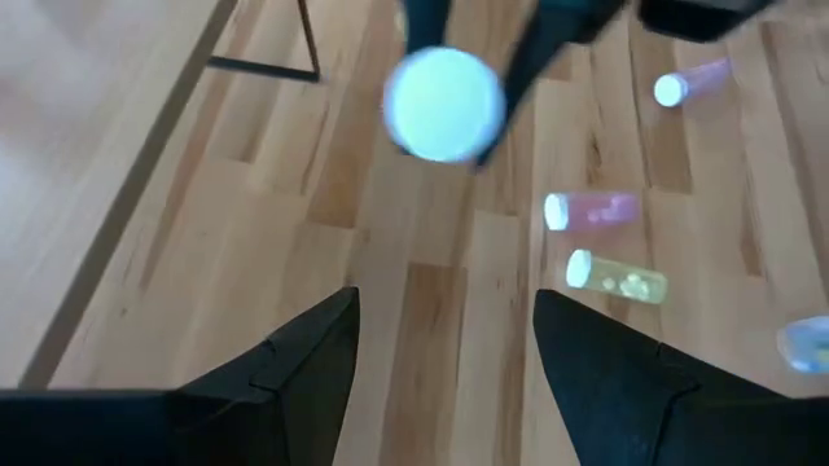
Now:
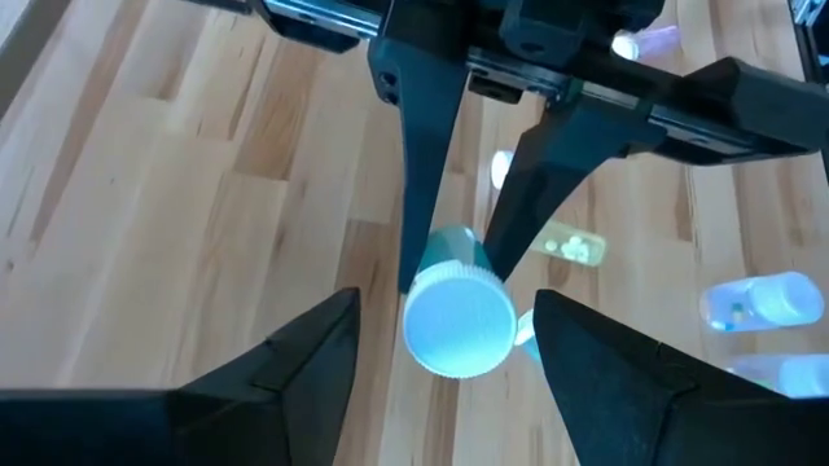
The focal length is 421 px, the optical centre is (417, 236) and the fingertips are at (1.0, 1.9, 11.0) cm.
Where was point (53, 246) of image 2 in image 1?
[157, 294]
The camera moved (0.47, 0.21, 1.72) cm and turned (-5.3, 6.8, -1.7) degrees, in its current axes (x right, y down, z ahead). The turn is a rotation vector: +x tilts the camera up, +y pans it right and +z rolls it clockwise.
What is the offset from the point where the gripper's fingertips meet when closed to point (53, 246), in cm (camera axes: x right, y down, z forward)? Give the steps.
Same point in image 1: (157, 294)
Lens distortion: small, but the point shifts too little to triangulate reliably
Depth ≈ 24.7 cm
Right of the camera ≈ -21.6 cm
Down from the camera ≈ 0.6 cm
Offset = (right, down, depth) - fingertips = (-21.6, 0.6, 24.7) - (1.0, 1.9, 11.0) = (-22.6, -1.3, 13.7) cm
Would the fingertips close on that exact spot? no
